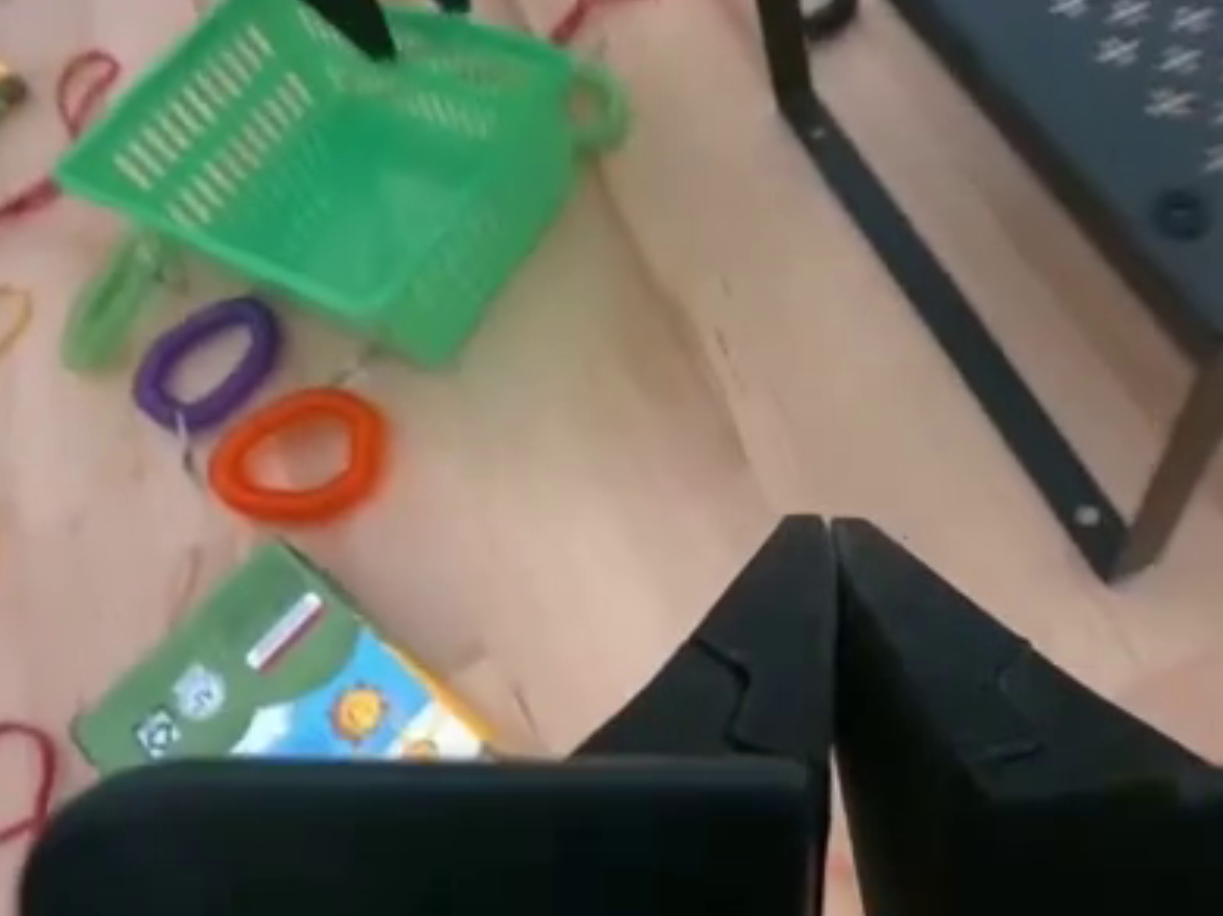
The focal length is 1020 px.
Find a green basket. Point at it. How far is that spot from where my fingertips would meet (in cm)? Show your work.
Where the fingertips would meet: at (842, 556), depth ≈ 10.9 cm
Green basket: at (365, 177), depth ≈ 39.7 cm
Forward = object depth - fingertip depth = 39.7 - 10.9 = 28.8 cm
Right of the fingertips ≈ -15.9 cm
Down from the fingertips ≈ -9.9 cm
Distance = sqrt(forward^2 + right^2 + down^2) = sqrt(28.8^2 + (-15.9)^2 + (-9.9)^2) = 34.4 cm
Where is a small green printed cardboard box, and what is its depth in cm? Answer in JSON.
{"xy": [274, 679], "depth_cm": 27.1}
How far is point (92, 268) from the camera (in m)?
0.397
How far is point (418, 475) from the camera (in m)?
0.326
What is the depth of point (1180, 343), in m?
0.167
